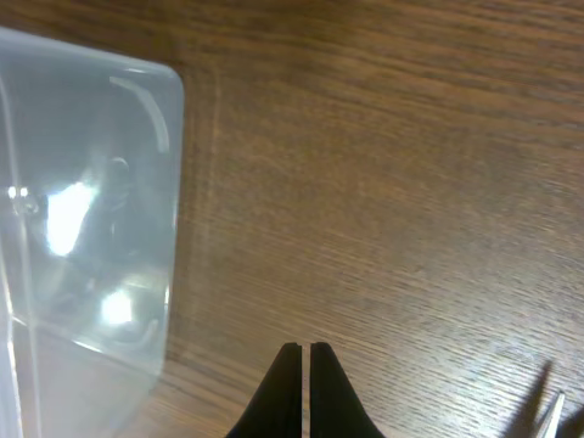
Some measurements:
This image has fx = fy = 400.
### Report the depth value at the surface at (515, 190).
~13.9 cm

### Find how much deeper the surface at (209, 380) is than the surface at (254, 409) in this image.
~14.9 cm

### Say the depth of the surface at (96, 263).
~20.5 cm

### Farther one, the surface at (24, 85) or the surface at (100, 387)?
The surface at (100, 387)

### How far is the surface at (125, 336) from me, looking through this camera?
~21.7 cm

